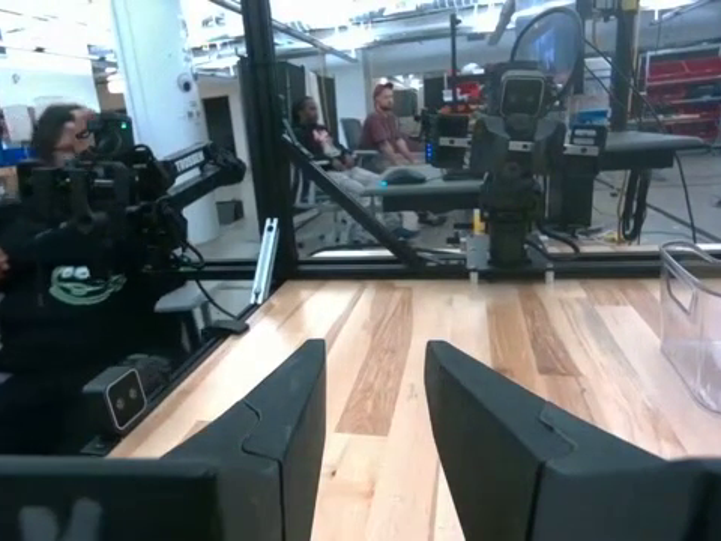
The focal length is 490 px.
(1) What's the range from the camera to the spot at (286, 218) (cm)?
Solution: About 79.9 cm from the camera.
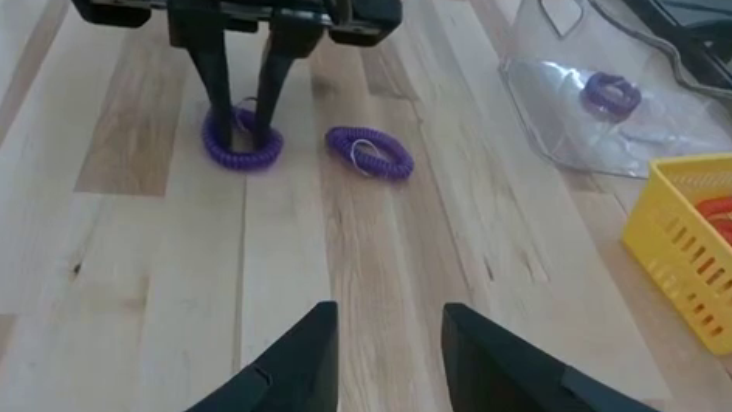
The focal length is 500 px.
(2) What's the range from the camera to the spot at (103, 158) (cm)?
Solution: About 28.0 cm from the camera.
